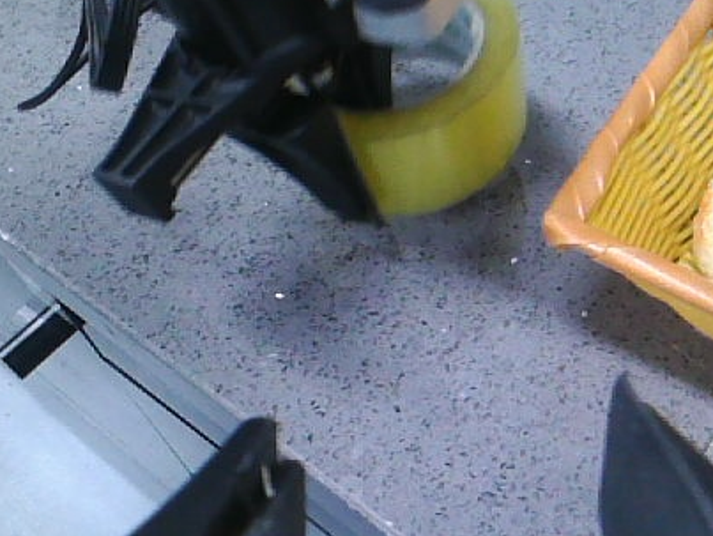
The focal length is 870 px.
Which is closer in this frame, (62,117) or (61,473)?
(62,117)

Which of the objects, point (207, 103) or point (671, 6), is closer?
point (207, 103)

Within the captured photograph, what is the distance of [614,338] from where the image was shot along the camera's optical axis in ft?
1.123

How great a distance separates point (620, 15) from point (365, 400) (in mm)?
256

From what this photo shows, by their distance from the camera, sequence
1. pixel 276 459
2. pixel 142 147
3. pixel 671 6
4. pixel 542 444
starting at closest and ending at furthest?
pixel 276 459
pixel 142 147
pixel 542 444
pixel 671 6

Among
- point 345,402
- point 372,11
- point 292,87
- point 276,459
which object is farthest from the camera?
point 345,402

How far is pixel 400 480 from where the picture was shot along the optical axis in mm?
322

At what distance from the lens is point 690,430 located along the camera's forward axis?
31.7cm

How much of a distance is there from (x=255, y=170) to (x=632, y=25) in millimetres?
211

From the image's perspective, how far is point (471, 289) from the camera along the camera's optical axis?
0.365 meters

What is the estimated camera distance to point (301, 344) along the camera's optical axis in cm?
36.2

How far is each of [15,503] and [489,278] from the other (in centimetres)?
115.6

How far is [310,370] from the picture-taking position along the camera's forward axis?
13.95 inches

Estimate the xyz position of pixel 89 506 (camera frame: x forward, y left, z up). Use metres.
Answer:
(1.310, 0.380, -0.341)

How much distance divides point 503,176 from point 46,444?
1.155m

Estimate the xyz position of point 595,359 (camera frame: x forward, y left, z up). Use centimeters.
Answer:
(33.8, -9.4, -3.6)

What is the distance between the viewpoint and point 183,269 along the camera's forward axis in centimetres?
39.3

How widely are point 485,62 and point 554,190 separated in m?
0.088

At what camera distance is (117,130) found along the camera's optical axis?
1.476ft

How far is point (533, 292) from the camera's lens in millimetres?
360

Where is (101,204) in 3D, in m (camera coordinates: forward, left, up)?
(0.421, 0.119, 0.030)

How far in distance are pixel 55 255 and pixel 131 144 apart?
0.501 ft
